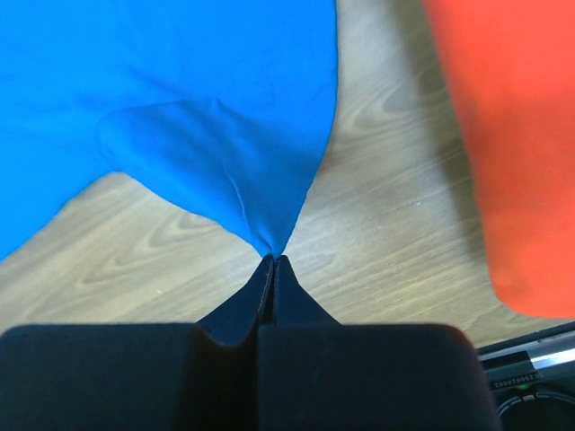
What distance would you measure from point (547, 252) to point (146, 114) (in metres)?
0.25

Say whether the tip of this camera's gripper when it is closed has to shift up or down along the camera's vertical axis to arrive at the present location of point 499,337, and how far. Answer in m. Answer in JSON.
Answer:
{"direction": "down", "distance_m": 0.068}

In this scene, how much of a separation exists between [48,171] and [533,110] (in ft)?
1.09

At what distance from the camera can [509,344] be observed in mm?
256

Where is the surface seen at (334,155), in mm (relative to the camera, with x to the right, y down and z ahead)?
(30, -42, 240)

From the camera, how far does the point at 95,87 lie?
0.26 metres

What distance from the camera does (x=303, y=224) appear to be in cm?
26.2

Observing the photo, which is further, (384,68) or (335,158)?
(335,158)

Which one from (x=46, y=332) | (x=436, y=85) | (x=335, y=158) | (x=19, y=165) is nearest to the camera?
(x=46, y=332)

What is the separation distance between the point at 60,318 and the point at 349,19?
37.7 centimetres

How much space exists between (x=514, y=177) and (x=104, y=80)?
0.27 meters

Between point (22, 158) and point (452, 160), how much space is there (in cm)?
33.5

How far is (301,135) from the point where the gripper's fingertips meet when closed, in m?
0.11

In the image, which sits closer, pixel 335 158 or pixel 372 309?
pixel 335 158

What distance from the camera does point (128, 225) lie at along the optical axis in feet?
0.98

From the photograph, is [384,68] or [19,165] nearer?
[384,68]

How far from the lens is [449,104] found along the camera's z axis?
214 millimetres

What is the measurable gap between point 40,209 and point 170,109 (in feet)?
0.55

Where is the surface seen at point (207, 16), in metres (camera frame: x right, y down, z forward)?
(-0.052, -0.127, 0.221)

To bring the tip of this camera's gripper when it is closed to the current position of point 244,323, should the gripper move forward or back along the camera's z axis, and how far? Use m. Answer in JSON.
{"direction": "back", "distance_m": 0.069}

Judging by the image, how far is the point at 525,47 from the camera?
0.12 meters

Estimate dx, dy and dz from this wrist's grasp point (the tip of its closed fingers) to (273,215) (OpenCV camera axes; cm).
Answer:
(-0.4, -2.1, 6.7)

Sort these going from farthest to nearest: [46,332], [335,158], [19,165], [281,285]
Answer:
[19,165]
[335,158]
[281,285]
[46,332]

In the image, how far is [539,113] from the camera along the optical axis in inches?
5.03

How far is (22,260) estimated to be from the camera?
0.34 m

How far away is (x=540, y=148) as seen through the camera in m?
0.13

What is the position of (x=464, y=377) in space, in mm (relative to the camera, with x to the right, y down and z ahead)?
(16, 14, 31)
